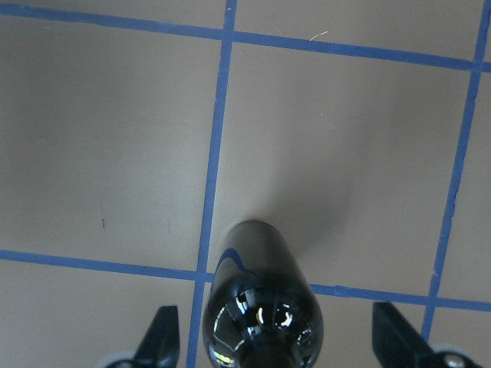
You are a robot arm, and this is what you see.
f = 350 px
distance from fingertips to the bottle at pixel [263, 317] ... 3.3cm.
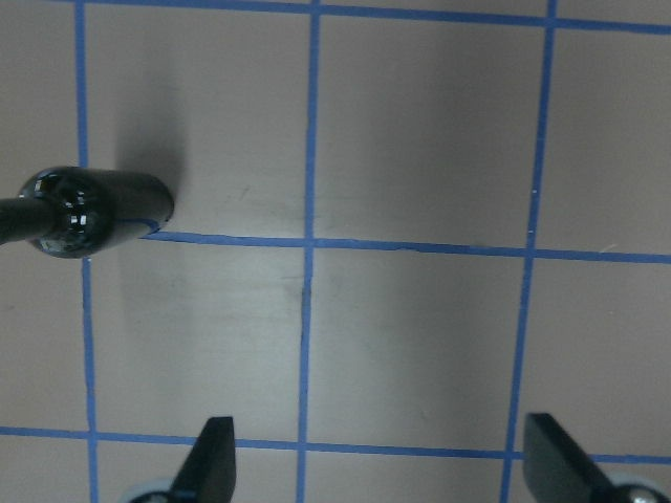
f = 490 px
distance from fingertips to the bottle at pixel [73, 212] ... 29.6cm.
